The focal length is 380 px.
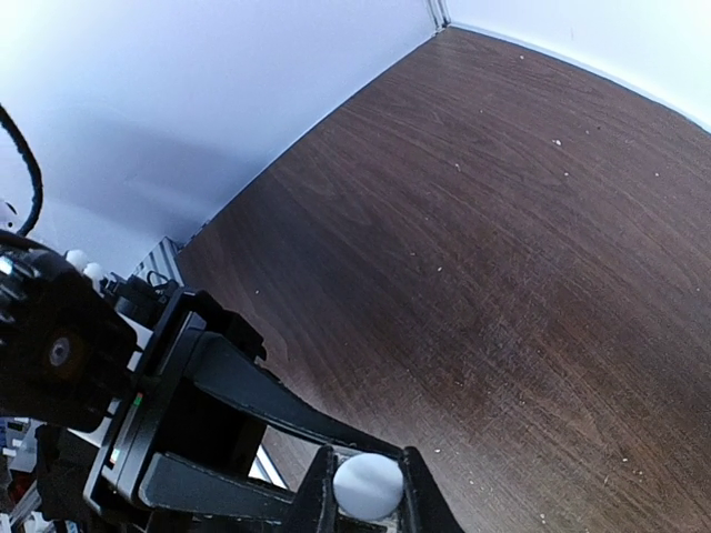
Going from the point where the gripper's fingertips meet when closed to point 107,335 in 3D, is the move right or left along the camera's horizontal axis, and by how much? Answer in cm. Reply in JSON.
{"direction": "left", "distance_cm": 6.7}

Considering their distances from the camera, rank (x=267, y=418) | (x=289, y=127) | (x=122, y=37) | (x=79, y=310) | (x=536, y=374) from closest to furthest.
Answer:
(x=79, y=310) < (x=267, y=418) < (x=536, y=374) < (x=122, y=37) < (x=289, y=127)

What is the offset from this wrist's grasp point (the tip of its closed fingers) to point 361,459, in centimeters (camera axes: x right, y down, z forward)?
(-0.1, -1.0, -1.3)

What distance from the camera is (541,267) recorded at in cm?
37.1

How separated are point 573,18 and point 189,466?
0.686m

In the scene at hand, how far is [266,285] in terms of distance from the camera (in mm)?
501

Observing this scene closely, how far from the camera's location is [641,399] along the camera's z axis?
27.0 cm

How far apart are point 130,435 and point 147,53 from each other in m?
0.552

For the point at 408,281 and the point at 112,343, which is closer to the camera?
the point at 112,343

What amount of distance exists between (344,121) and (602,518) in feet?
2.118

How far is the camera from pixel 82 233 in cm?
53.3

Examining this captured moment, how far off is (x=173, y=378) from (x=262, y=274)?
1.316ft

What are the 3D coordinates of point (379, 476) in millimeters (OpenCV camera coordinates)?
(4, 47, 74)

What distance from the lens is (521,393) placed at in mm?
322

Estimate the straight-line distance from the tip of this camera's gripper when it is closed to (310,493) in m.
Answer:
0.027

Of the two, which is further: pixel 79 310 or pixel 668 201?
pixel 668 201

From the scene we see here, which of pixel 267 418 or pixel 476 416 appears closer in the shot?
pixel 267 418

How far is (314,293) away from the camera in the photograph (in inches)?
18.27

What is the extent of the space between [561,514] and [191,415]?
323mm

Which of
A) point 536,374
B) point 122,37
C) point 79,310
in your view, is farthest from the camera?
point 122,37

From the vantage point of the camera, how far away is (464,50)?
59.3 centimetres

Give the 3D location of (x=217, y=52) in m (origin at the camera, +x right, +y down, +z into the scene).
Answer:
(-0.227, -0.334, 0.503)

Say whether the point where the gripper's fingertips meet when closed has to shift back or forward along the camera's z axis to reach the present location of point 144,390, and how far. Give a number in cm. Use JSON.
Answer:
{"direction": "forward", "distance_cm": 2.6}

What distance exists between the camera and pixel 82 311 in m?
0.071

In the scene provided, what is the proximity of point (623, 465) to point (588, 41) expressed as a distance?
0.587 meters

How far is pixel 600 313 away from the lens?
323mm

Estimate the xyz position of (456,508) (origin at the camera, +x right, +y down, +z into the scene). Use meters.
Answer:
(0.088, 0.226, 0.292)
